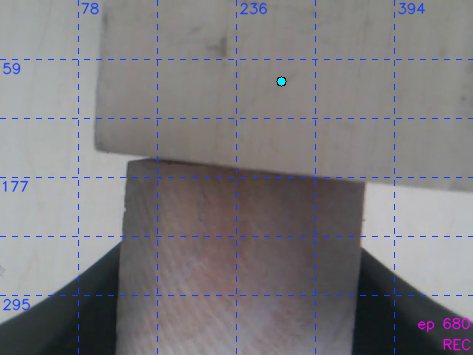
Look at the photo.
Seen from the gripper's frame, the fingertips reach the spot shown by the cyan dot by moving 0.9 centimeters to the right, 6.1 centimeters up and 2.7 centimeters back.
